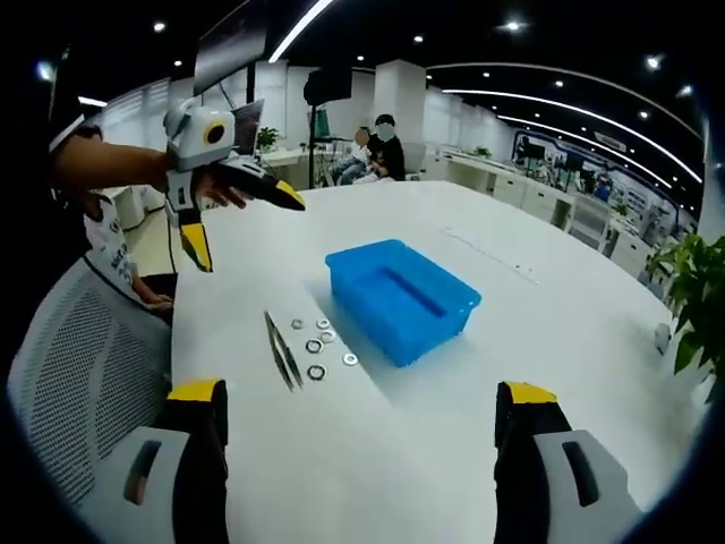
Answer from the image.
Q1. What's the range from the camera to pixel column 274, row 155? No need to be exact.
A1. 92 in

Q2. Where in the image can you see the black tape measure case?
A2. The camera can't see the black tape measure case from here.

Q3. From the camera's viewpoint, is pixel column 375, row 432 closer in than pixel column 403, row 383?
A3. yes

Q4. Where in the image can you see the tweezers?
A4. column 283, row 348

